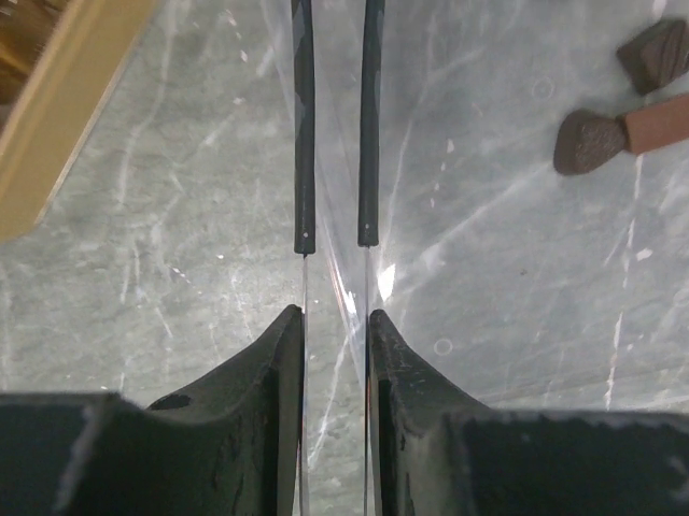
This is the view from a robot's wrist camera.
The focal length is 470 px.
Operator: does the spot at (424,230) sit further than 10 cm away from the lens
Robot: yep
Operator: How far from the camera would you say the dark dome at (588,142) is?
Robot: 21.8 cm
Operator: How far back from the lens is the mid-brown cube at (664,122)?
Robot: 21.2 cm
